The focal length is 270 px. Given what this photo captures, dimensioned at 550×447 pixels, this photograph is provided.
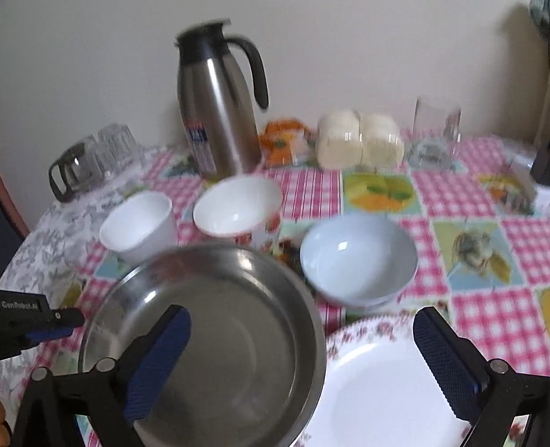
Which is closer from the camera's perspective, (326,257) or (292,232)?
(326,257)

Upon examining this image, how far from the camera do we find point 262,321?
0.24 m

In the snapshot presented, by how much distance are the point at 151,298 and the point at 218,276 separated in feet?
0.26

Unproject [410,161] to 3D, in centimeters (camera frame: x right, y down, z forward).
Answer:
(24.1, -11.3, 44.0)

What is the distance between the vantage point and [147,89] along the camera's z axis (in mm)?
584

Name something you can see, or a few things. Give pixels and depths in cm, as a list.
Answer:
- checked cloth [517, 243]: 26.7 cm

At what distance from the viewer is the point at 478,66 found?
16.20 inches

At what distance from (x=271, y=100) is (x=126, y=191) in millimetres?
374

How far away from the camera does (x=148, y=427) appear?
0.17 meters

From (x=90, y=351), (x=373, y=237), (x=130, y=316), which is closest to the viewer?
(x=90, y=351)

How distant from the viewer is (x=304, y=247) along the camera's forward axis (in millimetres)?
265

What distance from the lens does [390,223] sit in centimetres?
27.3

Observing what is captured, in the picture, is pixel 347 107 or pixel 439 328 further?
pixel 347 107

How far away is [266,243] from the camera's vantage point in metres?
0.31

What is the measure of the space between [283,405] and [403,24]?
649 mm

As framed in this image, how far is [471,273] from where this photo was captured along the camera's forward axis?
0.26m

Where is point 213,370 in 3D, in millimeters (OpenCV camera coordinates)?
(-57, 129, 212)

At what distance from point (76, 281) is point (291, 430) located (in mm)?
397
